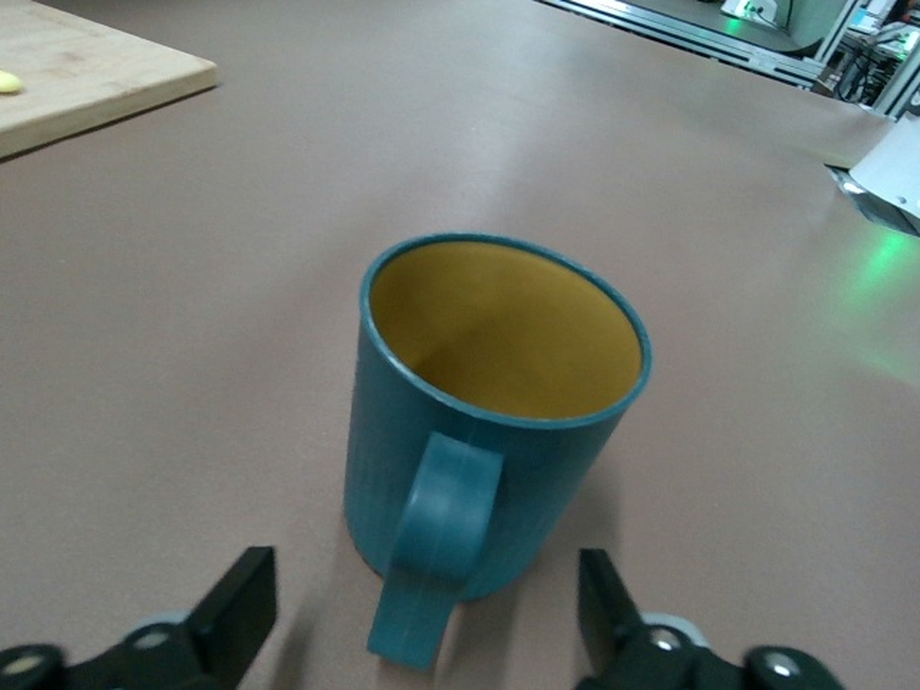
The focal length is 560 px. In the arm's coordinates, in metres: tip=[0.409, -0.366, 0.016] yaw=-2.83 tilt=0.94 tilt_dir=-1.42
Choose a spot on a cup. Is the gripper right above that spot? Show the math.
Cup: at (503, 360)
Where the gripper would land: (429, 561)
Offset right in the image ~ 0.021 m
Offset up in the image ~ 0.068 m
Image right, in the arm's axes = (cos(yaw), sin(yaw)) = (cos(-2.83), sin(-2.83)) = (-0.952, -0.307)
Image up, in the arm's axes = (-sin(yaw), cos(yaw)) = (0.307, -0.952)
Move = offset right * image right + offset up * image up = 0.021 * (-0.952, -0.307) + 0.068 * (0.307, -0.952) = (0.001, -0.071) m
Target = tip + move = (0.409, -0.366) + (0.001, -0.071) = (0.410, -0.437) m
Length of the move = sqrt(0.001**2 + (-0.071)**2) = 0.071 m
Lined up (within 0.02 m)? 0.071 >= 0.02, so no
